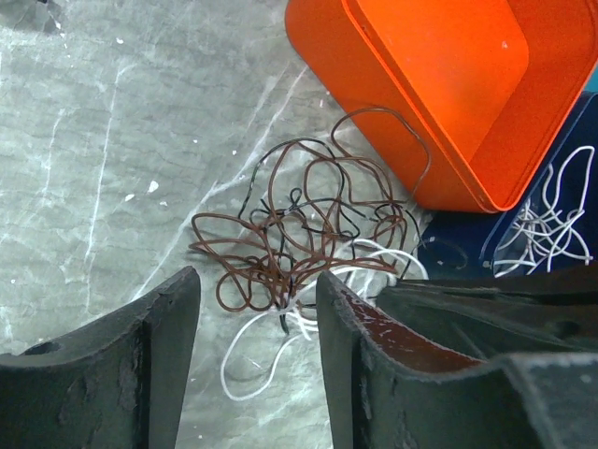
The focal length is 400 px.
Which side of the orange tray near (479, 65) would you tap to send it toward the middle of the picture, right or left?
right

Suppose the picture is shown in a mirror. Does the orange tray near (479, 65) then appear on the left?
yes

